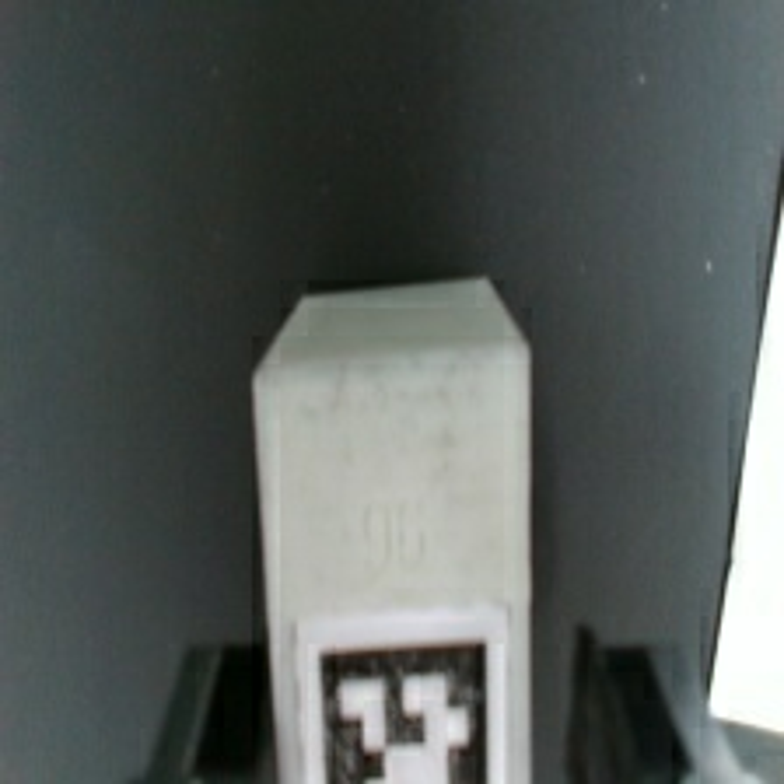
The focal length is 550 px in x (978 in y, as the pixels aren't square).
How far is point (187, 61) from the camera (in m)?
0.09
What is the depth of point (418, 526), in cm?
6.3
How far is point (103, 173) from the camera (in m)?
0.09
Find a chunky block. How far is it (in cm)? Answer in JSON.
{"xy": [393, 428], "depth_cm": 6.1}
